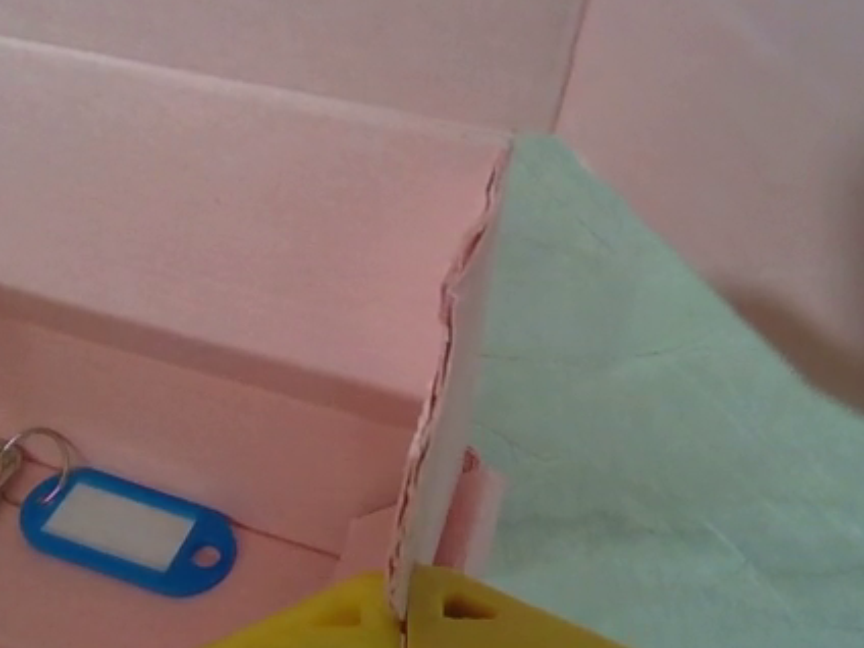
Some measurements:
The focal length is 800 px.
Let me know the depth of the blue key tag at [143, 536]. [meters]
0.169
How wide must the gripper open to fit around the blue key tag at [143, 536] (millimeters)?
19
